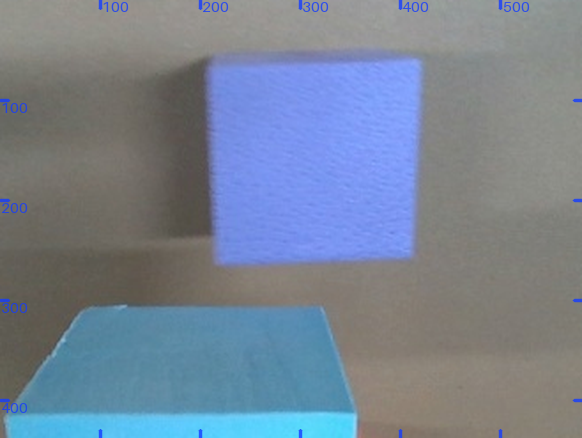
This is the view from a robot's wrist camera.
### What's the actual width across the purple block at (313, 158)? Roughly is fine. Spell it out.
Six centimetres.

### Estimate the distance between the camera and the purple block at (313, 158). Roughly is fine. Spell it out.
Nineteen centimetres.

